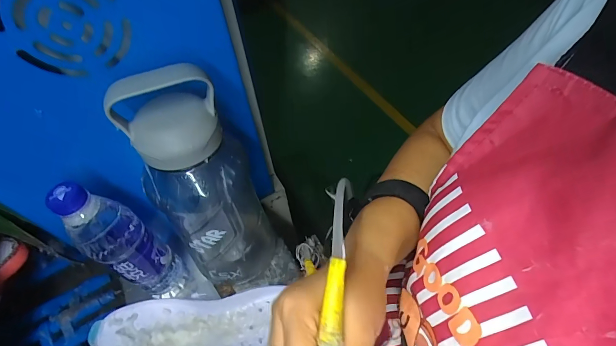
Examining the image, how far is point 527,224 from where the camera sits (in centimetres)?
17.7

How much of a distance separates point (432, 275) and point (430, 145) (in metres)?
0.149

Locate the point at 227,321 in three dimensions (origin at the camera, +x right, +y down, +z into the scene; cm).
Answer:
(-10.5, 19.5, 42.3)

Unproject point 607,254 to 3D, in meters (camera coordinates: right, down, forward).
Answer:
(0.133, 0.036, 0.143)

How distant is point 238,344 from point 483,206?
0.341 meters

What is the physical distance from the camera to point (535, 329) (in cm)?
16.1

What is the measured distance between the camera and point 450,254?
21.0 cm

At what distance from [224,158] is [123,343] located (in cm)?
28.5

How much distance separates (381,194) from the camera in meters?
0.287

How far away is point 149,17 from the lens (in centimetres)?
36.4

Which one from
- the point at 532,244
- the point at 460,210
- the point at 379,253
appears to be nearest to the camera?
the point at 532,244

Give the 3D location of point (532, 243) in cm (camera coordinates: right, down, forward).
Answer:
(12.0, 3.7, 17.3)

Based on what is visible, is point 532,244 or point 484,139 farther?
point 484,139

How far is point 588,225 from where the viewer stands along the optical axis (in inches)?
5.99

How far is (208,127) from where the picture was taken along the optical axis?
11.72 inches

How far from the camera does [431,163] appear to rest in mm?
311

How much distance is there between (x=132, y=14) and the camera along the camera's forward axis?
1.199 ft

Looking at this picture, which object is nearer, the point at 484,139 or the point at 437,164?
the point at 484,139

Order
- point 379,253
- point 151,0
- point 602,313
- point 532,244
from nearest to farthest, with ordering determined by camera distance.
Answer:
1. point 602,313
2. point 532,244
3. point 379,253
4. point 151,0

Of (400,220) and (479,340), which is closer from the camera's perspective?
(479,340)

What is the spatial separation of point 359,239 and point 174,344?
31.8 cm

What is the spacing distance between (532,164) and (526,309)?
0.079 meters

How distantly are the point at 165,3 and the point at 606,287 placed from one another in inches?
16.39
